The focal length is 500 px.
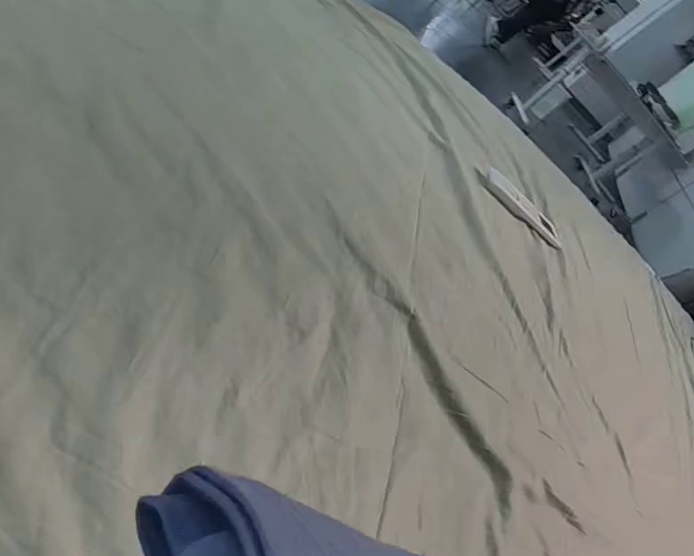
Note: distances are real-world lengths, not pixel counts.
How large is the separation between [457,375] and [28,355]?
12.09 inches

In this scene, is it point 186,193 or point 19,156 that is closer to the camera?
point 19,156

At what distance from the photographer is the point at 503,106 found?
3.272 m

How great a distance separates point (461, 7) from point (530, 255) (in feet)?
16.493

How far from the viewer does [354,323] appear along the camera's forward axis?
0.356 metres

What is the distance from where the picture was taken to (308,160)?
1.475ft

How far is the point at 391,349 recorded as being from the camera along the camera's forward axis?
1.193 feet

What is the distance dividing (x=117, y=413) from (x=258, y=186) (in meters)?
0.217

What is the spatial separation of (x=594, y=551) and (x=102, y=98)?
57.0 cm

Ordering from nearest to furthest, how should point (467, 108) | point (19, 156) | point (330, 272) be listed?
1. point (19, 156)
2. point (330, 272)
3. point (467, 108)

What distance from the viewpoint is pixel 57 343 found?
8.82 inches

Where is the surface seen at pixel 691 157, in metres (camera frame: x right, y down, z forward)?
(2.659, -1.151, 3.430)

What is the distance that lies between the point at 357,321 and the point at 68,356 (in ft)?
0.649

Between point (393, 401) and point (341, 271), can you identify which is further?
point (341, 271)

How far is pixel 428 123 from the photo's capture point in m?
0.688

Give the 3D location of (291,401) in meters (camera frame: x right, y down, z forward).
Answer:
(-0.032, 0.070, 0.285)

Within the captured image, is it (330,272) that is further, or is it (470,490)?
(330,272)

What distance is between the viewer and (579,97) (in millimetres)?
5468

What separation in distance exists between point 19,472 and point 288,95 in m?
0.430

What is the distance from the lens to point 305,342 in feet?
1.047

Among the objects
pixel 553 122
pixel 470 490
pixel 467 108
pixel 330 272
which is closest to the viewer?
pixel 470 490

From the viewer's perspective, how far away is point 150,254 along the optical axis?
11.42 inches

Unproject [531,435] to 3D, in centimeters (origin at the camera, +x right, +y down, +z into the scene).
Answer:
(16.5, 13.2, 41.3)
